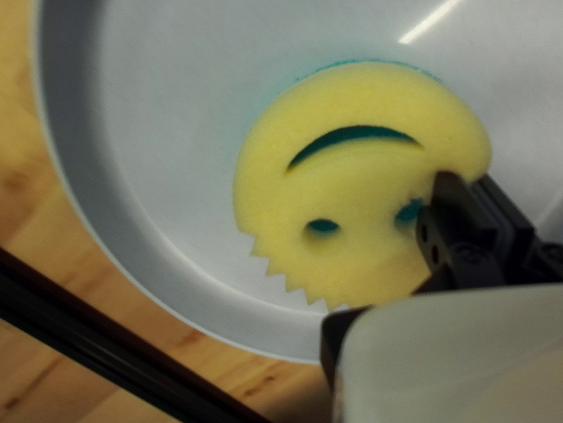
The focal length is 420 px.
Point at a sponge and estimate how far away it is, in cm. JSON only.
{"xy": [359, 176], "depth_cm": 14.8}
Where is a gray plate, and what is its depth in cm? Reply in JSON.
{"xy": [156, 118], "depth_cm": 18.1}
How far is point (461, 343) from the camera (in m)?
0.07
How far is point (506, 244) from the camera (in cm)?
11.7
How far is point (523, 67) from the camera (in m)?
0.17
